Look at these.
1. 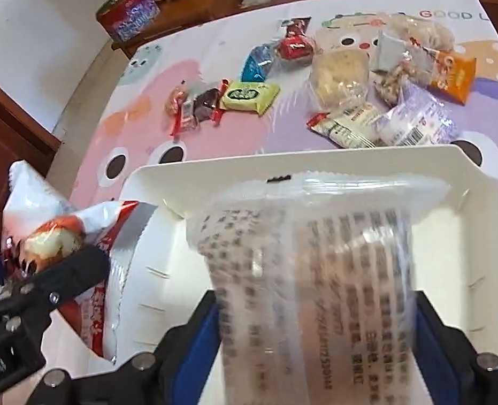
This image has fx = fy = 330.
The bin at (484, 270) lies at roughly 187 mm from the camera.
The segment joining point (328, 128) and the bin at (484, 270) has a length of 207 mm.
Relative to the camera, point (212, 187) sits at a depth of 302 mm.
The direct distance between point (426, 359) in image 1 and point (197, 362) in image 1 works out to 67 mm.
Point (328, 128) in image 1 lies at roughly 327 mm from the camera.
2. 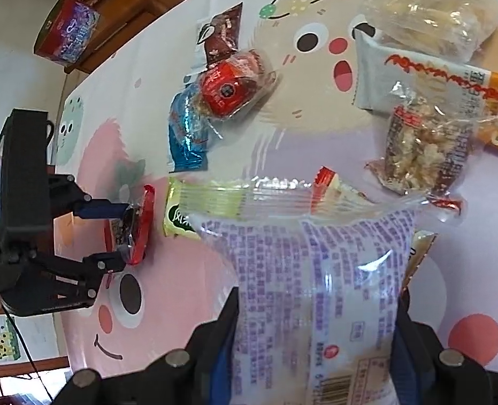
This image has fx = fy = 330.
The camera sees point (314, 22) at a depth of 227 mm.
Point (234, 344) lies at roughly 95 mm from the camera.
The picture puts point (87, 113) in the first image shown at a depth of 2009 mm.
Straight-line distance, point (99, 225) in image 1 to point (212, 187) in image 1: 159 mm.
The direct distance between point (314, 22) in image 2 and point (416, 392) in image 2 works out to 252 mm.
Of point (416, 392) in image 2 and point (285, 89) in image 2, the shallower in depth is point (416, 392) in image 2.
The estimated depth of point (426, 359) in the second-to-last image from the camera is 78 mm.
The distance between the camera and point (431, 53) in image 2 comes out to 134 mm.
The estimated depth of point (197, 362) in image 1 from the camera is 85 mm.
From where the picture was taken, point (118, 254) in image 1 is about 157 mm away.
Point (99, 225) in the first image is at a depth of 150 mm.
